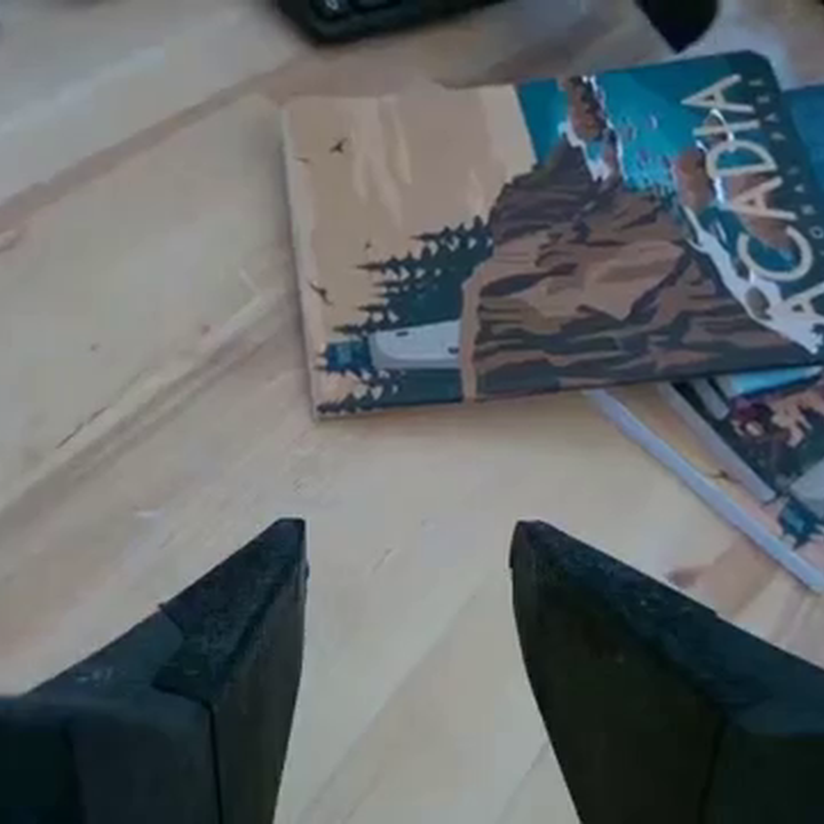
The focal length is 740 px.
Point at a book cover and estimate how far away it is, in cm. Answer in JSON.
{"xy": [568, 232], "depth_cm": 29.7}
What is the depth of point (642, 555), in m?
0.261
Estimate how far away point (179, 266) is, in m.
0.293
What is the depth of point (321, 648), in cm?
22.7
